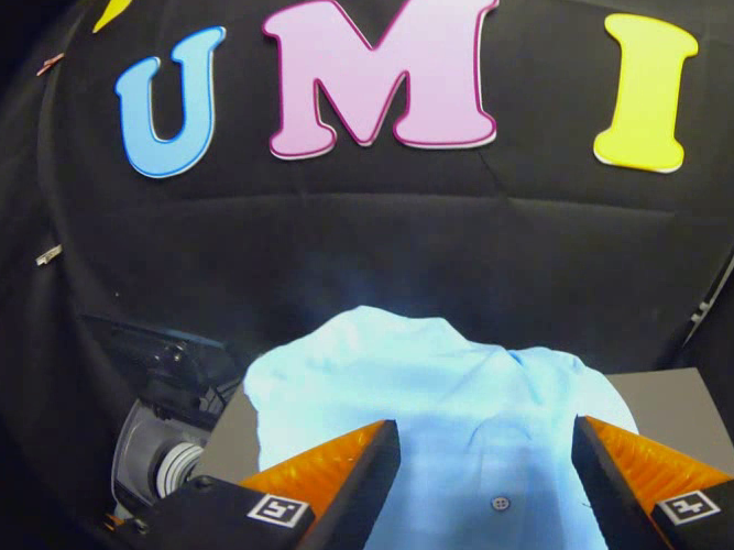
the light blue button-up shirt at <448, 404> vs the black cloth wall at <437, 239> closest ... The light blue button-up shirt.
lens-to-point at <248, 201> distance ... 617 mm.
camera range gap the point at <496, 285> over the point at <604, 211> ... 135 mm.
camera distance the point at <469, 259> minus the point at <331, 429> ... 354 mm.
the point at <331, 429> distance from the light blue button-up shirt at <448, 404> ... 77 mm.
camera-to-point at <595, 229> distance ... 467 mm.
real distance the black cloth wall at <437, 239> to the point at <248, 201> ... 346 mm.
